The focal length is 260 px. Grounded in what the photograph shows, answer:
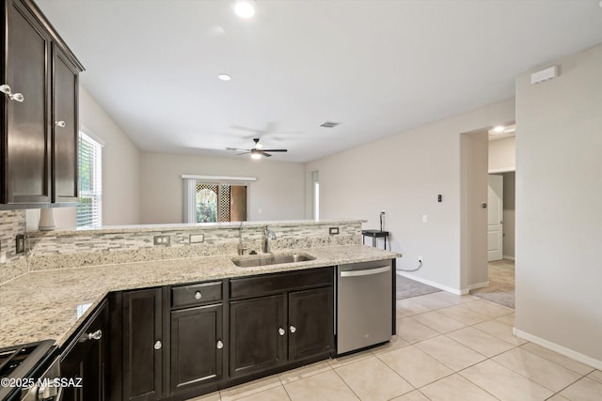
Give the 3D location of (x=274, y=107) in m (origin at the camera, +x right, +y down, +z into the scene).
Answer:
(-0.38, -1.31, 3.64)

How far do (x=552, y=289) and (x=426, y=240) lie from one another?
2.04m

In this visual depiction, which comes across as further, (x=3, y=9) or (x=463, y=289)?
(x=463, y=289)

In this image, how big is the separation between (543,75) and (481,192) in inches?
83.1

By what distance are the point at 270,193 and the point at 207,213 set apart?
2013 millimetres

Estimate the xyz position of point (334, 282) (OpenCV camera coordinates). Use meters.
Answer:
(0.29, 0.72, 2.27)

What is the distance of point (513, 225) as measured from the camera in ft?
20.3

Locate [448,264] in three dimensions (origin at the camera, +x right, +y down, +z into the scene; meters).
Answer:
(2.34, 1.02, 4.11)

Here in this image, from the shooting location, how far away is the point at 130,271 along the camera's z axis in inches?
75.0

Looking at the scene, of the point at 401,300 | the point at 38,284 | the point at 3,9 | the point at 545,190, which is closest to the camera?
the point at 3,9

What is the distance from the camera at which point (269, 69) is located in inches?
102

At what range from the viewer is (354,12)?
181cm

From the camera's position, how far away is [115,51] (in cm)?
225

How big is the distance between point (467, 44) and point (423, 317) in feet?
9.64

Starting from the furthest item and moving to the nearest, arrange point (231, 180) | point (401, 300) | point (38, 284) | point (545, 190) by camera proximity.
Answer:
point (231, 180)
point (401, 300)
point (545, 190)
point (38, 284)

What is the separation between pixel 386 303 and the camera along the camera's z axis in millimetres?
2469

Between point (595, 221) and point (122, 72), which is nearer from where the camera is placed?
point (595, 221)

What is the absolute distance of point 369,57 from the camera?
2377 millimetres

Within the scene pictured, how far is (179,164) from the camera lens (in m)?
7.27

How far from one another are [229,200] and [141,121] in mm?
3990

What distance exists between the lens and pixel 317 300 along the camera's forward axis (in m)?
2.22

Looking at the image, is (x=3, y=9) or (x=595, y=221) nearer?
(x=3, y=9)

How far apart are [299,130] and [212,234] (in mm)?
3022
